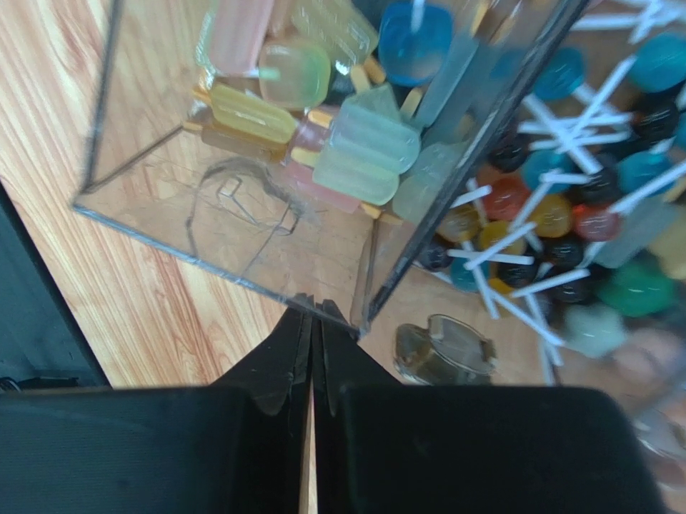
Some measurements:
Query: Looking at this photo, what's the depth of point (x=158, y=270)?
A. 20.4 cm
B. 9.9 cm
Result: A
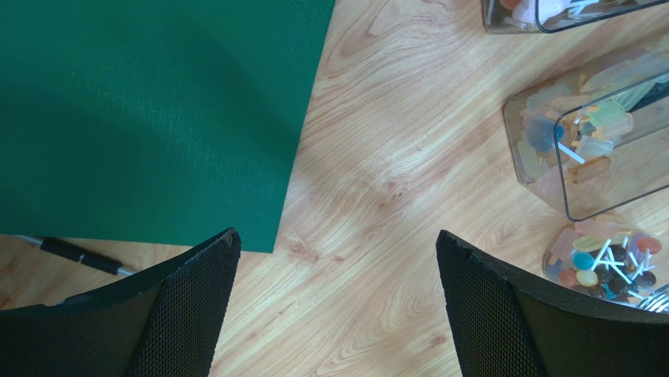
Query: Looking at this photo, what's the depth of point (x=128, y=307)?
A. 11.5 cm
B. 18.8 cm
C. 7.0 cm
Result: C
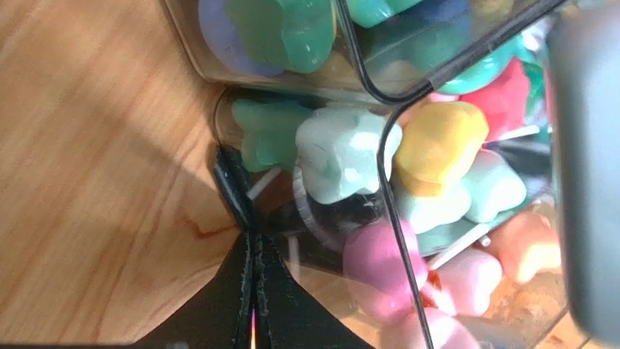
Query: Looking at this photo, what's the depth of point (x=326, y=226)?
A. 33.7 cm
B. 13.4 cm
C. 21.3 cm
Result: B
